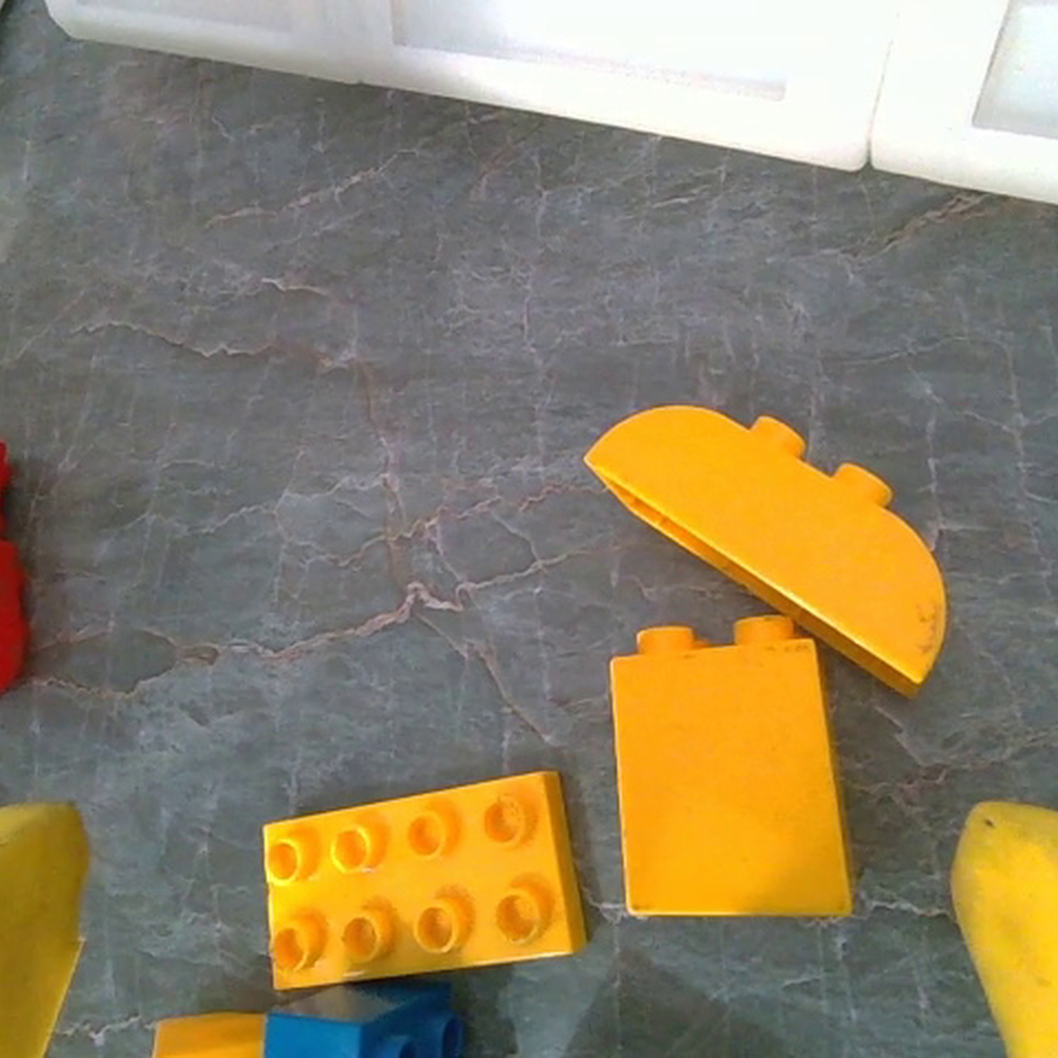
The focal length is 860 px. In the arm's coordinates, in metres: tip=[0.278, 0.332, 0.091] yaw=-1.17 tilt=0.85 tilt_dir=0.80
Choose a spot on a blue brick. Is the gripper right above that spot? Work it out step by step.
Blue brick: at (358, 1026)
Going straight down, the gripper lands at: (633, 833)
Error right in the image: about -0.047 m
Error up in the image: about -0.030 m
Image right, in the arm's axes = (cos(yaw), sin(yaw)) = (cos(-1.17), sin(-1.17)) = (0.390, -0.921)
Image up, in the arm's axes = (-sin(yaw), cos(yaw)) = (0.921, 0.390)
Move = error right * image right + error up * image up = -0.047 * (0.390, -0.921) + (-0.030) * (0.921, 0.390) = (-0.046, 0.032) m
New position = tip + move = (0.278, 0.332) + (-0.046, 0.032) = (0.232, 0.364) m
Distance to move = sqrt((-0.046)^2 + 0.032^2) = 0.056 m
Lined up (within 0.02 m)? 0.056 >= 0.02, so no
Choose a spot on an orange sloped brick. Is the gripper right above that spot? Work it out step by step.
Orange sloped brick: at (728, 772)
Going straight down, the gripper lands at: (633, 833)
Error right in the image: about 0.015 m
Error up in the image: about 0.009 m
Image right, in the arm's axes = (cos(yaw), sin(yaw)) = (cos(-1.17), sin(-1.17)) = (0.390, -0.921)
Image up, in the arm's axes = (-sin(yaw), cos(yaw)) = (0.921, 0.390)
Move = error right * image right + error up * image up = 0.015 * (0.390, -0.921) + 0.009 * (0.921, 0.390) = (0.014, -0.010) m
New position = tip + move = (0.278, 0.332) + (0.014, -0.010) = (0.292, 0.322) m
Distance to move = sqrt(0.014^2 + (-0.010)^2) = 0.017 m
Lined up (within 0.02 m)? 0.017 < 0.02, so yes
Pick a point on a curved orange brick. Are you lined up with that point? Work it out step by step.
Curved orange brick: at (776, 541)
Going straight down, the gripper lands at: (633, 833)
Error right in the image: about 0.025 m
Error up in the image: about 0.044 m
Image right, in the arm's axes = (cos(yaw), sin(yaw)) = (cos(-1.17), sin(-1.17)) = (0.390, -0.921)
Image up, in the arm's axes = (-sin(yaw), cos(yaw)) = (0.921, 0.390)
Move = error right * image right + error up * image up = 0.025 * (0.390, -0.921) + 0.044 * (0.921, 0.390) = (0.050, -0.006) m
New position = tip + move = (0.278, 0.332) + (0.050, -0.006) = (0.328, 0.326) m
Distance to move = sqrt(0.050^2 + (-0.006)^2) = 0.050 m
Lined up (within 0.02 m)? 0.050 >= 0.02, so no
